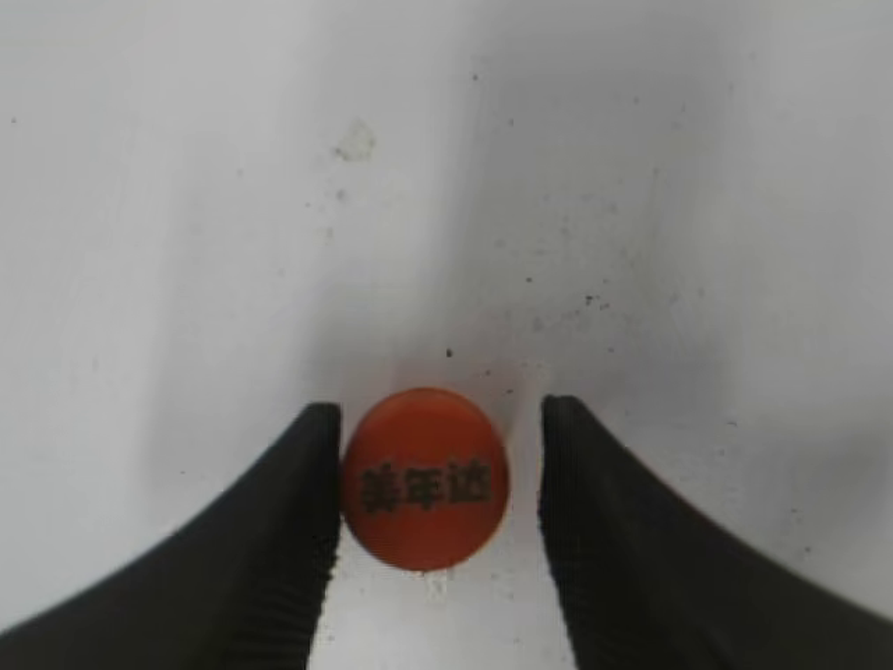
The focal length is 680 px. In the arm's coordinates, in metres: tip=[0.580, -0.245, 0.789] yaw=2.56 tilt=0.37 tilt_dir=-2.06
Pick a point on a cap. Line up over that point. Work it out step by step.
Cap: pixel (426, 479)
Spot straight below the gripper: (442, 453)
Error right in the picture ≈ -0.002 m
Error up in the picture ≈ -0.001 m
Picture right, in the arm's axes = (cos(yaw), sin(yaw)) = (cos(2.56), sin(2.56)) = (-0.836, 0.549)
Picture up, in the arm's axes = (-sin(yaw), cos(yaw)) = (-0.549, -0.836)
Move = error right × picture right + error up × picture up = -0.002 × (-0.836, 0.549) + (-0.001) × (-0.549, -0.836) = (0.002, 0.000) m
Goal = tip + move = (0.580, -0.245) + (0.002, 0.000) = (0.582, -0.245) m
Length of the move = √(0.002² + 0.000²) = 0.002 m
Lined up before the move (within 0.02 m)? 0.002 < 0.02, so yes
